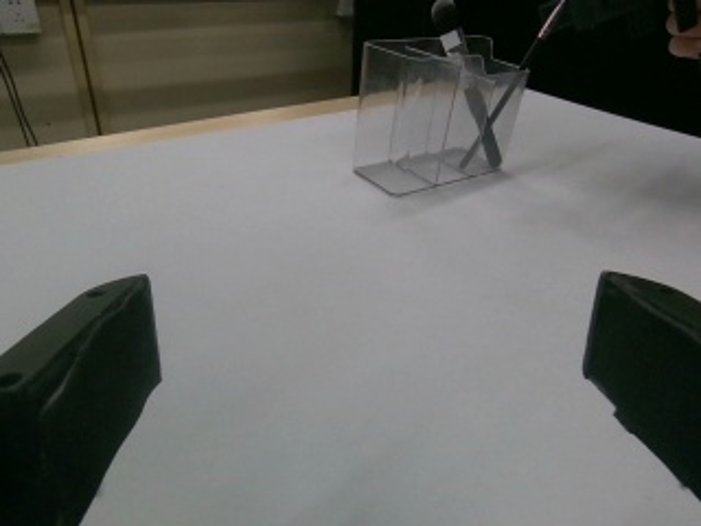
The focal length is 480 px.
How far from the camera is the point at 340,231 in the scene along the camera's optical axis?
0.315 metres

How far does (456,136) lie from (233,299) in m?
0.216

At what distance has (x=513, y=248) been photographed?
0.318 meters

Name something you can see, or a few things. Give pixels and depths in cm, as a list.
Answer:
- organizer (437, 117): 34.2 cm

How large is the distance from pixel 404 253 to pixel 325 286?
6.3 centimetres

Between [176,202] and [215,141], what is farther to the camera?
[215,141]

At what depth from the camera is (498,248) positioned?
1.037ft

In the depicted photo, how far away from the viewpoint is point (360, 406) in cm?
19.9

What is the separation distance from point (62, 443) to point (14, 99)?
1447 mm

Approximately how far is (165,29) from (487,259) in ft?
4.459

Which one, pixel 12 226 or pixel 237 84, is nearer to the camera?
pixel 12 226

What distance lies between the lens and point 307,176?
381 mm

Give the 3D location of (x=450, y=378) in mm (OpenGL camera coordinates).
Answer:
(45, -52, -217)

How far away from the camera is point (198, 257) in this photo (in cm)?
27.5

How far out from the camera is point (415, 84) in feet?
1.041

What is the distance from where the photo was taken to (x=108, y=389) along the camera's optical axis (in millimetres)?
71

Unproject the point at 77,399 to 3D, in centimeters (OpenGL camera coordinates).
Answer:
(-3.8, -1.9, -6.3)

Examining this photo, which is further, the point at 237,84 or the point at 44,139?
the point at 237,84
